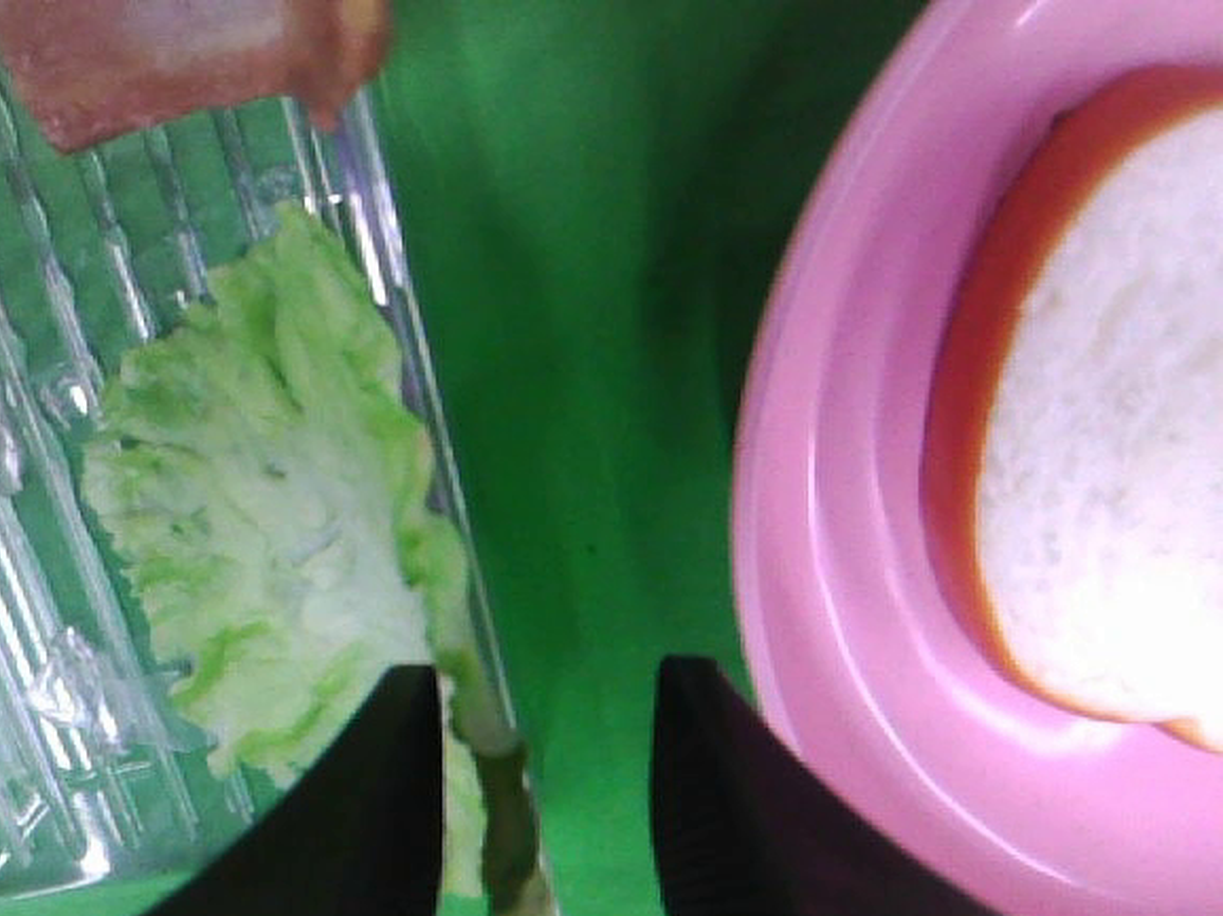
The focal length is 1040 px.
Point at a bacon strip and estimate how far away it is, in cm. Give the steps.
Pixel: (102, 68)
Edge pixels: (13, 76), (369, 76)
Size in the image = 369 - 13 = 356 px
Actual size ≈ 5.1 cm
Distance = focal length · actual size / size in the image = 1040 · 5.1 / 356 = 14.9 cm
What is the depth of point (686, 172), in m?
0.15
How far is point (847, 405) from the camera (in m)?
0.15
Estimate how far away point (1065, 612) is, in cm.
15.4
